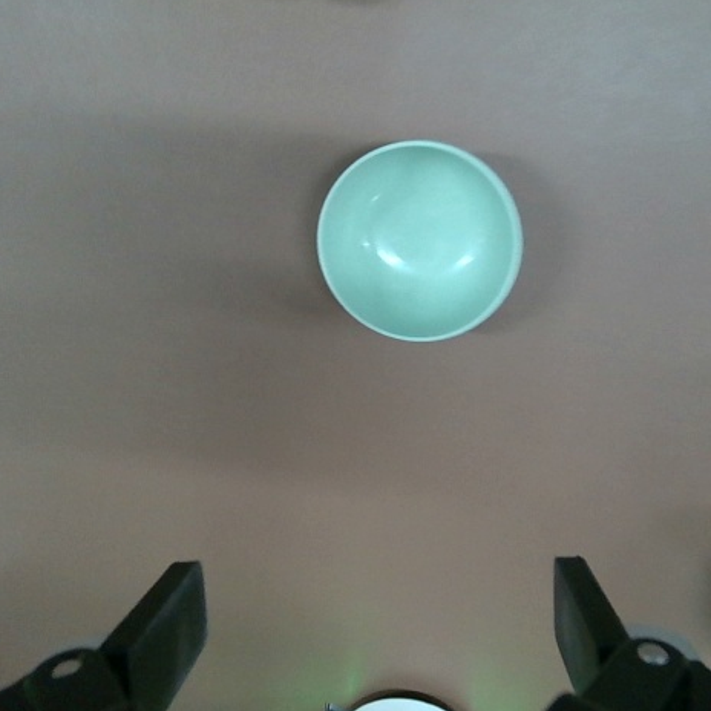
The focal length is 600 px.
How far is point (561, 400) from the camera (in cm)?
48.3
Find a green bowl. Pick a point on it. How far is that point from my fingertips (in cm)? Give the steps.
Where the fingertips would meet: at (381, 566), depth ≈ 16.4 cm
Green bowl: at (419, 226), depth ≈ 42.5 cm
Forward = object depth - fingertip depth = 42.5 - 16.4 = 26.1 cm
Right of the fingertips ≈ 1.0 cm
Down from the fingertips ≈ -14.9 cm
Straight-line distance = sqrt(forward^2 + right^2 + down^2) = sqrt(26.1^2 + 1.0^2 + (-14.9)^2) = 30.1 cm
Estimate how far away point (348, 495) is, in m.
0.541
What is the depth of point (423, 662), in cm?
61.8
